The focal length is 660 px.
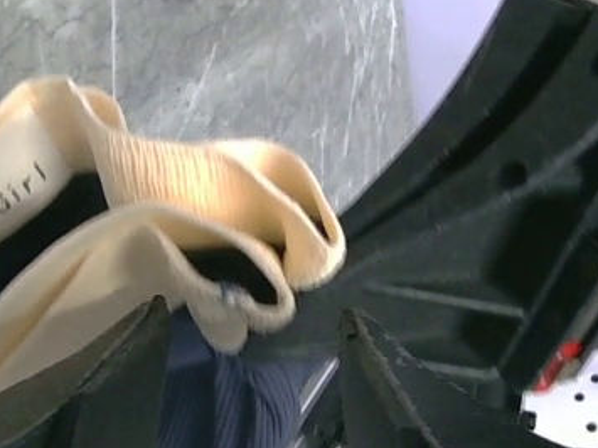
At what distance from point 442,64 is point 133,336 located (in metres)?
0.659

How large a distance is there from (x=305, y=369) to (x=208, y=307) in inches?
1.81

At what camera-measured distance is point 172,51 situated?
340mm

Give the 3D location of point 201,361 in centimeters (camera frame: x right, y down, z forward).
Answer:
(-2.6, 3.7, 17.5)

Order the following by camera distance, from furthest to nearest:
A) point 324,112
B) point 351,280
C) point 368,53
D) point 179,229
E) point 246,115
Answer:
1. point 368,53
2. point 324,112
3. point 246,115
4. point 351,280
5. point 179,229

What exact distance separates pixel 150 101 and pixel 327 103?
21.1 centimetres

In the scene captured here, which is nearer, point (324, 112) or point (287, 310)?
point (287, 310)

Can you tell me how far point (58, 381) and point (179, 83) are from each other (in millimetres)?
272

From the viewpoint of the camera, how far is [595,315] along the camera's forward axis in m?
0.182

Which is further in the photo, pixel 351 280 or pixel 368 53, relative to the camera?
pixel 368 53

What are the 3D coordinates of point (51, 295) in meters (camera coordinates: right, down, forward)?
(-0.053, 0.015, 0.138)

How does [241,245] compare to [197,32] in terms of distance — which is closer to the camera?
[241,245]

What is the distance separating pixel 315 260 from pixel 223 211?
0.076ft

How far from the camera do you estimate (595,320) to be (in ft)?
0.601

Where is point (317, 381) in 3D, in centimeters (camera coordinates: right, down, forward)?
(1.4, 12.6, 52.4)

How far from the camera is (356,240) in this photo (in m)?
0.172

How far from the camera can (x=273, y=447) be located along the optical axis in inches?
7.39

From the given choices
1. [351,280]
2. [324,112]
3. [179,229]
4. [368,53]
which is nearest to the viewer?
[179,229]

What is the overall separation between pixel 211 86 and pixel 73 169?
222 millimetres

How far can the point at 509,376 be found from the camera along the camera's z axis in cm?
19.2

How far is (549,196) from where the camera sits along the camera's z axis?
0.171 metres

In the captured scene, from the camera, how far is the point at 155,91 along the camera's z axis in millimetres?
329

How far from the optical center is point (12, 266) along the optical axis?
160mm
